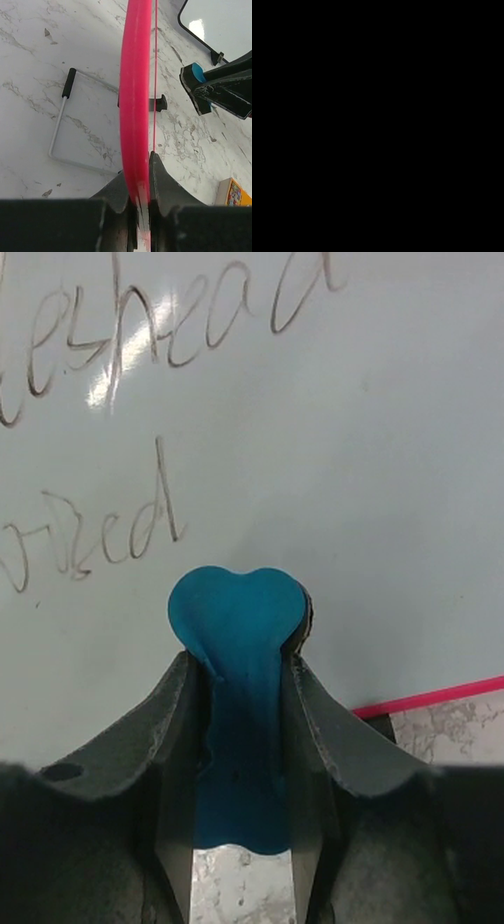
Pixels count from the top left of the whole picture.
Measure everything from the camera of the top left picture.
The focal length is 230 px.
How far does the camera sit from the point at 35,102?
308mm

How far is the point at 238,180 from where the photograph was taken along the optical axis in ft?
1.49

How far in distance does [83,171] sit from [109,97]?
13.5cm

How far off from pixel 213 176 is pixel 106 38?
0.34 metres

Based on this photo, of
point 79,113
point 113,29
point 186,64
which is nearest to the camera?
point 79,113

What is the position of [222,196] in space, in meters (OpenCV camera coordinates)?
(0.171, 0.125, 0.385)

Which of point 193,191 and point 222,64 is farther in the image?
point 222,64

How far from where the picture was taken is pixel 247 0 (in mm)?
633

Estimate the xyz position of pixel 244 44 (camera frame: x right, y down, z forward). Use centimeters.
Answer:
(35.1, -24.2, 64.7)

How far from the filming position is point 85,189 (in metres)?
0.29

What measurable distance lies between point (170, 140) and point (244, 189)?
0.671 feet

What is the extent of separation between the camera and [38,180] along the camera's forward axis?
0.27 metres

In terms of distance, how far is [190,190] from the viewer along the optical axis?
37.2 centimetres

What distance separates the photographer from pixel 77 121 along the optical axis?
327 millimetres

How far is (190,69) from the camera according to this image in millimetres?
287

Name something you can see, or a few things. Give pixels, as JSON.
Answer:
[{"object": "wire stand", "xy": [58, 129]}]

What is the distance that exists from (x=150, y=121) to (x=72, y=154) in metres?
0.16

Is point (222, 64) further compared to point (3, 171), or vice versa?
point (222, 64)
